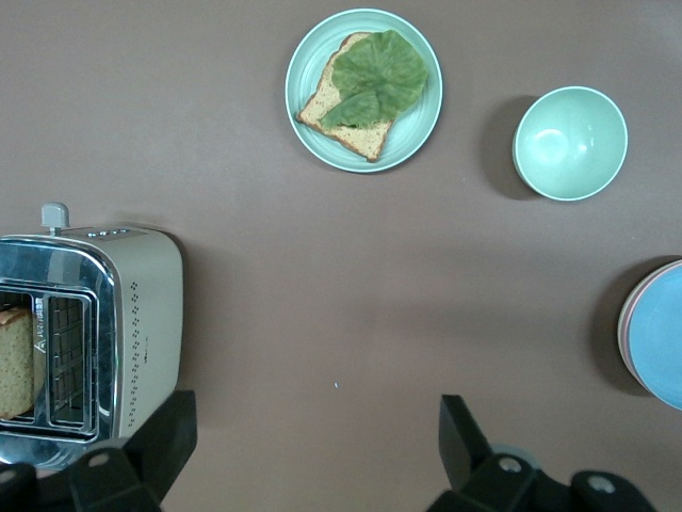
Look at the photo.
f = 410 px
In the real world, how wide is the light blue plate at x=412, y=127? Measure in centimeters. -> 19.9 centimeters
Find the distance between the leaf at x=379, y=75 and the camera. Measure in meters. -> 0.511 meters
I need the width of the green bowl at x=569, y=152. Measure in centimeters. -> 13.2 centimeters
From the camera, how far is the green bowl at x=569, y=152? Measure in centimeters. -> 53.2 centimeters
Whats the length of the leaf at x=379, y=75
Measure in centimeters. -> 14.8 centimeters
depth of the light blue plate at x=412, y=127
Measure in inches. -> 21.1 inches
